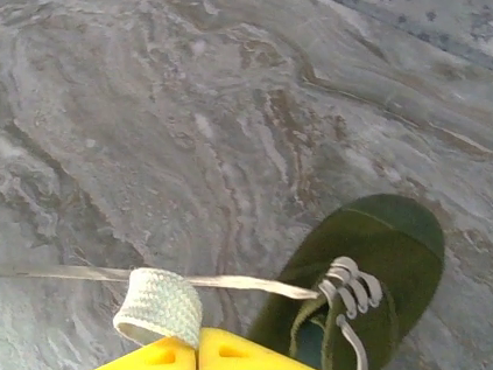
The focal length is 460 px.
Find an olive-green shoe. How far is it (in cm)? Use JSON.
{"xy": [372, 258], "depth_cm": 34.1}
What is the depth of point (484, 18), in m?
0.491
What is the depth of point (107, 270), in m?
0.382
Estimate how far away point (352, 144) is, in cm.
45.0
